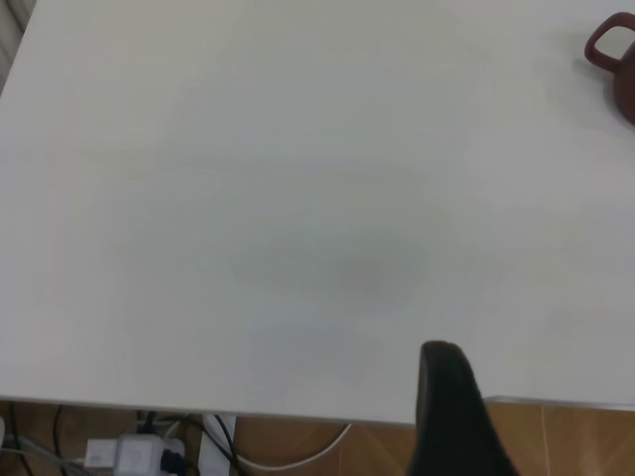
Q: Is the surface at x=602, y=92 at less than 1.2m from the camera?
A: yes
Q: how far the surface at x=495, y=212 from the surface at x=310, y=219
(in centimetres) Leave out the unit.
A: 16
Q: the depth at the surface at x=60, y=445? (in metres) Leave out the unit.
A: 1.23
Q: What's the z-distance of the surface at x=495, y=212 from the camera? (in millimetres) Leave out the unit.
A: 522
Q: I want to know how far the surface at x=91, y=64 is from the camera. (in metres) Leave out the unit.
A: 0.59
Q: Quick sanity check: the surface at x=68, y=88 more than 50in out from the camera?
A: no
